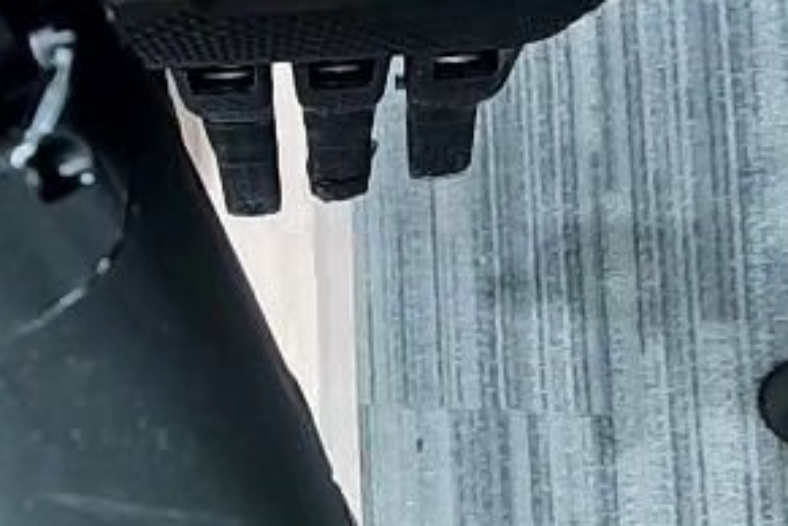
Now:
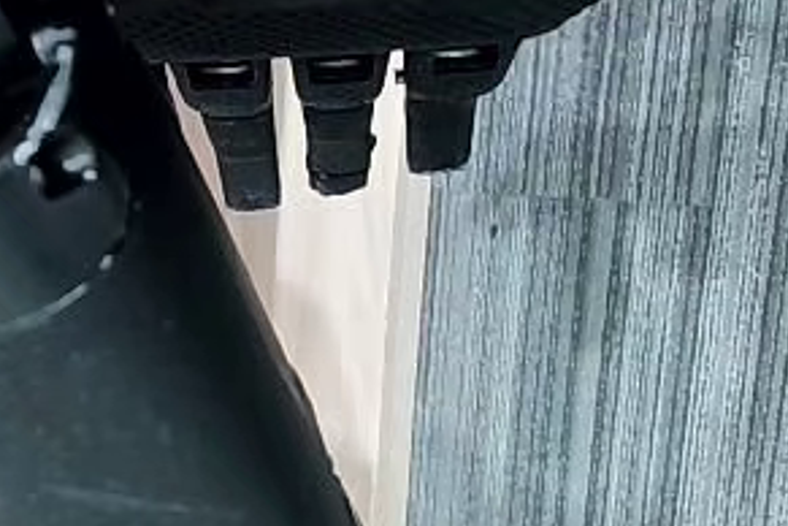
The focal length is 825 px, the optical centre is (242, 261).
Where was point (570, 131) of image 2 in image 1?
[474, 348]
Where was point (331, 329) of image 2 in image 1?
out of view
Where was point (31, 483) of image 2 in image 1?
on the gripper
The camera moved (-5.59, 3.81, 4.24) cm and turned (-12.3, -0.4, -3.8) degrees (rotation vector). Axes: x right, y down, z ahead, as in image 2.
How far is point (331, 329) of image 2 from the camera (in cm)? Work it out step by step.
Match in image 1: out of view, so can't triangulate
Depth by eye ≈ 69.9 cm
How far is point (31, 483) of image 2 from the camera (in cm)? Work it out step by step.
Match in image 1: it moves with the camera, so can't triangulate
Depth by eye ≈ 7.1 cm
